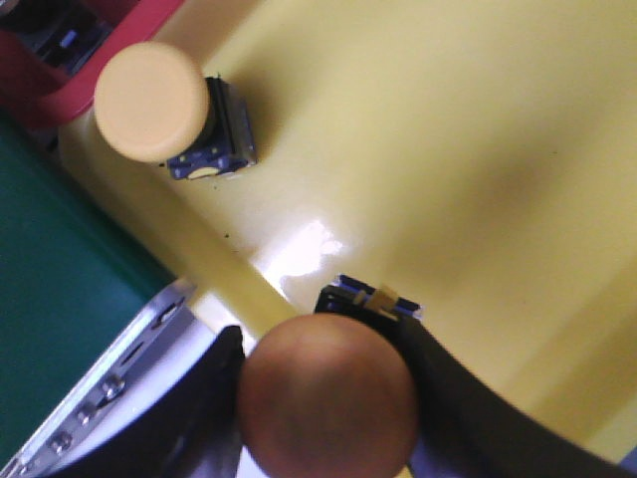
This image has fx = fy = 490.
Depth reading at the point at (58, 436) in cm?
17.8 cm

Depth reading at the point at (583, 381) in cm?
21.1 cm

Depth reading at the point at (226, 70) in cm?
23.7 cm

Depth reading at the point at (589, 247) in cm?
21.7 cm

